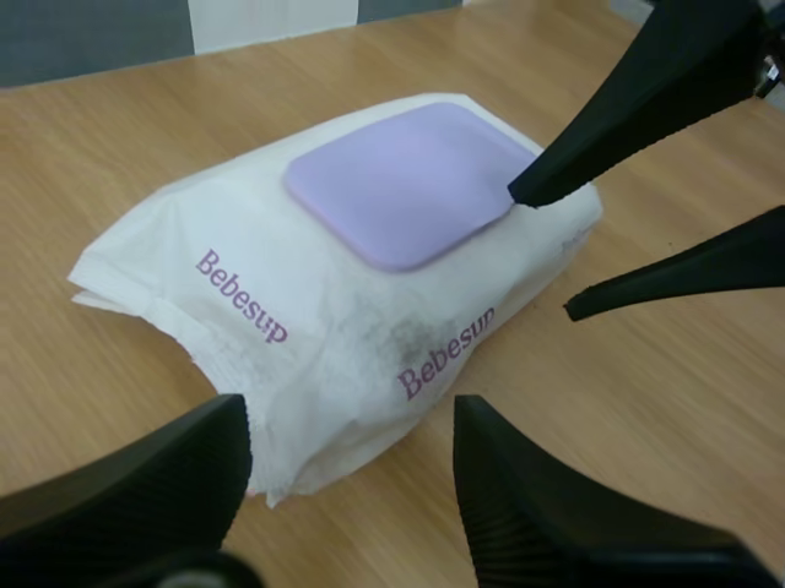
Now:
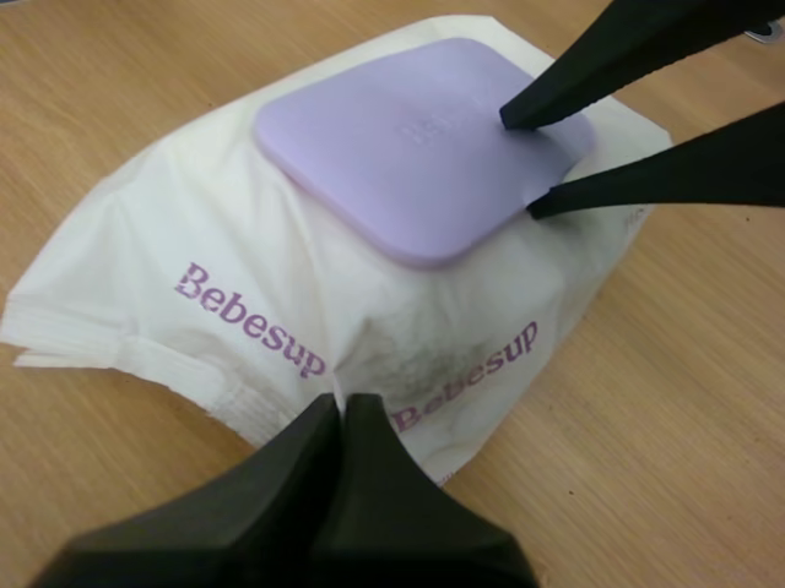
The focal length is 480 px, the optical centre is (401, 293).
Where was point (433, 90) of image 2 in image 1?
[384, 140]
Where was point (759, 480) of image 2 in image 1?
[663, 455]
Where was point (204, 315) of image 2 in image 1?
[211, 288]
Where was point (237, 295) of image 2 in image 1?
[235, 276]
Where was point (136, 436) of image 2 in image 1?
[153, 393]
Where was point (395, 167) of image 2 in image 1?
[350, 190]
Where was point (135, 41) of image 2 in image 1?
[166, 107]
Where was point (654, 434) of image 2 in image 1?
[574, 414]
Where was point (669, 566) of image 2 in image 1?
hidden
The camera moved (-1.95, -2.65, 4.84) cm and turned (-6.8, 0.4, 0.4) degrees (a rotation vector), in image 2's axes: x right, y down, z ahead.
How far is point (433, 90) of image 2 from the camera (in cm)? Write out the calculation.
Match in image 1: (384, 140)
Lens distortion: small
Corrected for the turn = (384, 140) rotated by (6.8, -0.4, -0.4) degrees = (378, 75)
Parallax in x = 378 - 433 = -55 px
Pixels from centre = 378 - 401 = -23 px
Depth = (focal length * move right - pixels from centre * move ahead) / parallax = (480 * (-1.95) - (-23) * 4.84) / (-55) = (-936 - (-111.32)) / (-55) = -824.68 / (-55) = 15.0 cm
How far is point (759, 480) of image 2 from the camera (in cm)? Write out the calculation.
Match in image 1: (663, 455)
Lens distortion: small
Corrected for the turn = (663, 455) rotated by (6.8, -0.4, -0.4) degrees = (651, 392)
Parallax in x = 651 - 759 = -108 px
Pixels from centre = 651 - 401 = 250 px
Depth = (focal length * move right - pixels from centre * move ahead) / parallax = (480 * (-1.95) - 250 * 4.84) / (-108) = (-936 - 1210) / (-108) = -2146 / (-108) = 19.9 cm
